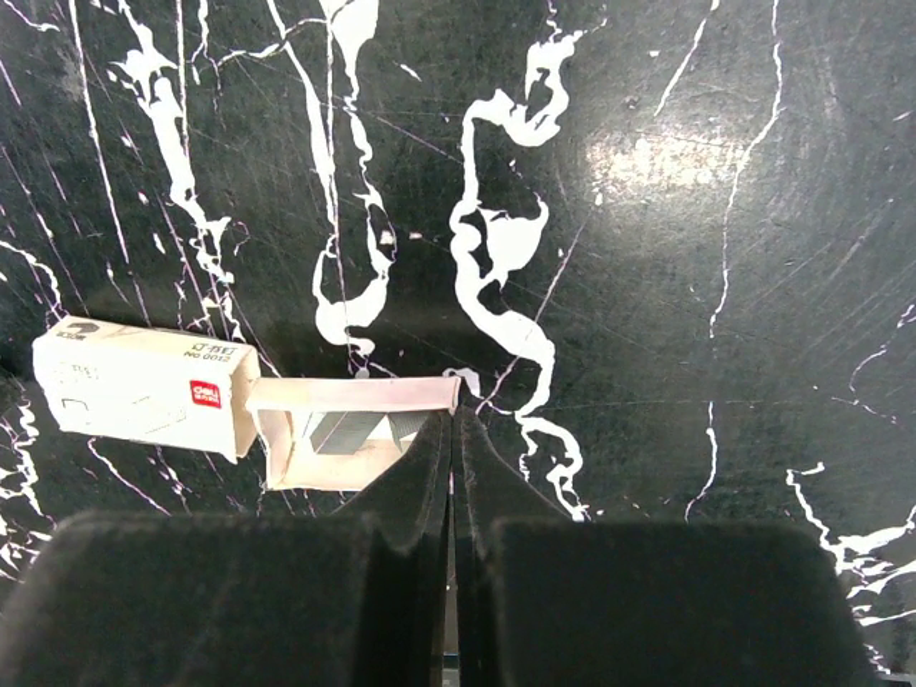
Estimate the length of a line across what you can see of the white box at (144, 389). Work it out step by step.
Physical size ≈ 3.3 cm
Endpoints: (135, 440), (155, 329)
Size in pixels = √((155 − 135)² + (440 − 329)²) = 113 px
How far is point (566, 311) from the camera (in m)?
0.146
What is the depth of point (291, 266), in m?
0.145
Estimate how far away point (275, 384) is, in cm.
14.6
